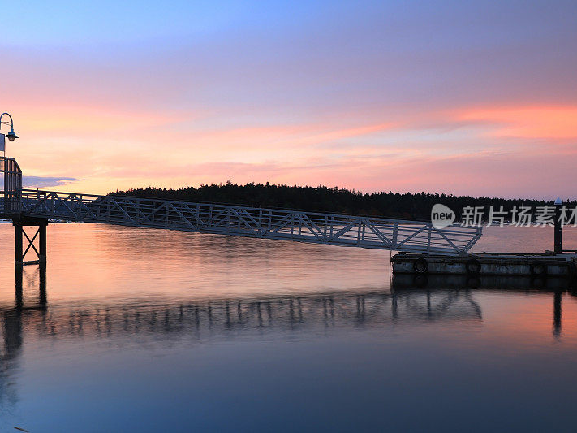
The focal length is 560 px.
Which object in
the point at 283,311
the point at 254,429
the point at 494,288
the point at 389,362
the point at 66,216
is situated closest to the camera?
the point at 254,429

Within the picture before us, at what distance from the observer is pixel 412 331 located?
51.7ft

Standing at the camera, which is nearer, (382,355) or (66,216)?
(382,355)

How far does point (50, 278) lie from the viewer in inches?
1103

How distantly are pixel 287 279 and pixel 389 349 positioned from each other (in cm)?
1519

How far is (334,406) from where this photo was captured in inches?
379

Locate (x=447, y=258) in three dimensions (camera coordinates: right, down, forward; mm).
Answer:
(8287, 2202, 29311)

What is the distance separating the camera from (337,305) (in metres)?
20.2

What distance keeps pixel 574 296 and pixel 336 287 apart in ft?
32.3

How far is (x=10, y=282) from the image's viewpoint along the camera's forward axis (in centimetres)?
2625

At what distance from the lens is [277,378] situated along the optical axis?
11.2 m

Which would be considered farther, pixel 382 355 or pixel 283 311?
pixel 283 311

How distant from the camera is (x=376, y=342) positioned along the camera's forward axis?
14398 mm

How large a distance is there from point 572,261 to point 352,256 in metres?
19.2

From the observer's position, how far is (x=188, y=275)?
1161 inches

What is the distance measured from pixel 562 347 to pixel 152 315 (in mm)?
11813

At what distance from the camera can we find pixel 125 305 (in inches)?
781

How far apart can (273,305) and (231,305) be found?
1.49 metres

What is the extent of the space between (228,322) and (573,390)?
9.41 metres

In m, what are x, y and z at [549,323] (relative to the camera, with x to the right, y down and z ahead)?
(7.95, 3.27, 17.18)

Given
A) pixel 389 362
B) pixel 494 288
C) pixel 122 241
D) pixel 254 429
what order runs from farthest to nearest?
pixel 122 241 > pixel 494 288 > pixel 389 362 > pixel 254 429

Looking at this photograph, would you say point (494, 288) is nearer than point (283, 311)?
No

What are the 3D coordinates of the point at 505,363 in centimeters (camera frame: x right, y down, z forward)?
(482, 326, 1247)
